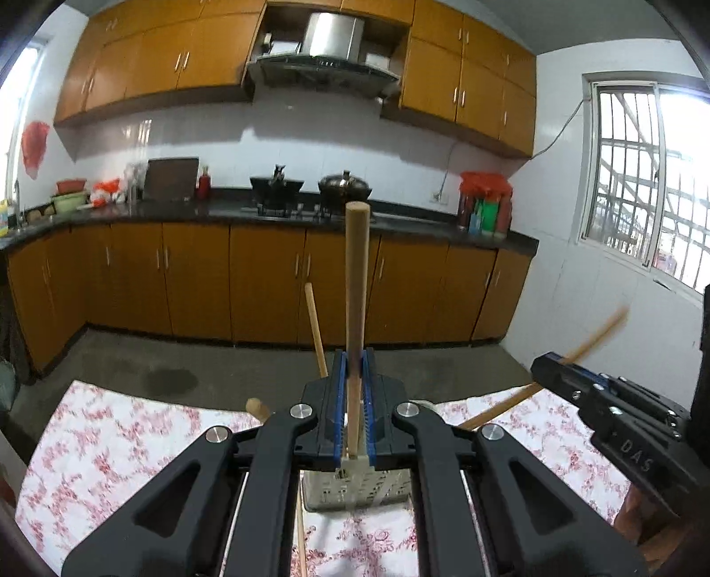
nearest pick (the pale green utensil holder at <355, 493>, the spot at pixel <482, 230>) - The pale green utensil holder at <355, 493>
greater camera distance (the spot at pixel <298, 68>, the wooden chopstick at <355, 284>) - The spot at pixel <298, 68>
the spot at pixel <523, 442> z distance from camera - 14.3 inches
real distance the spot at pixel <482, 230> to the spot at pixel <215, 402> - 80.1 inches
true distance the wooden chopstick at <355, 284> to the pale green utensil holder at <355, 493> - 10.3 inches
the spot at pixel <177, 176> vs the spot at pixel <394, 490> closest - The spot at pixel <394, 490>
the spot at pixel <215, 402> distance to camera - 41.7 inches
